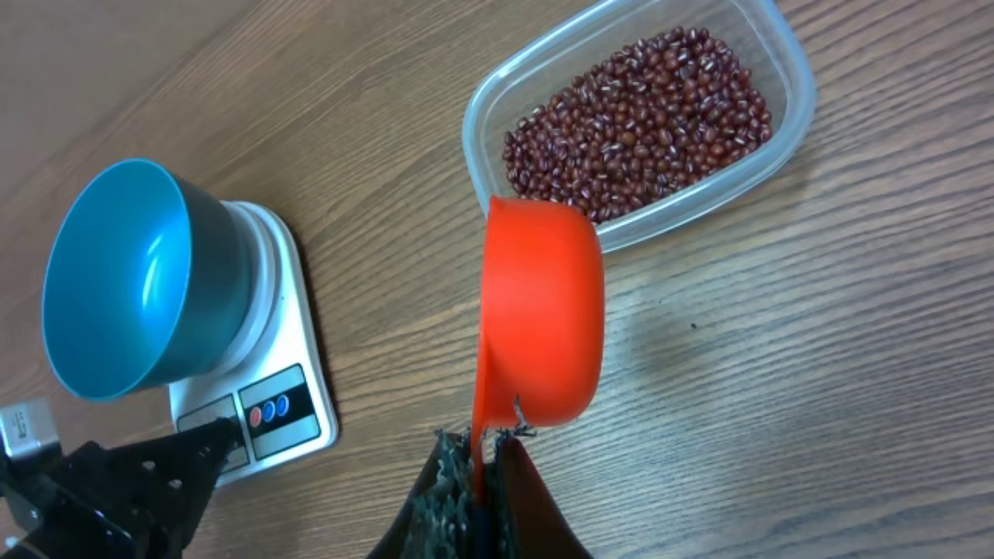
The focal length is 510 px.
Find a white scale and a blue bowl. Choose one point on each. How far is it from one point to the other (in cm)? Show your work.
White scale: at (264, 388), depth: about 37.6 cm
Blue bowl: at (149, 274), depth: about 41.3 cm
Gap in the image plane: about 14.2 cm
Depth gap = 41.3 - 37.6 = 3.7 cm
Distance = sqrt(gap in the image plane^2 + depth gap^2) = sqrt(14.2^2 + 3.7^2) = 14.7 cm
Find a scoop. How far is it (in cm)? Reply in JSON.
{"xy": [539, 354], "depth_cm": 9.6}
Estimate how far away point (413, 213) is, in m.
0.37
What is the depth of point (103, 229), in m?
0.39
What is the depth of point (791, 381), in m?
0.26
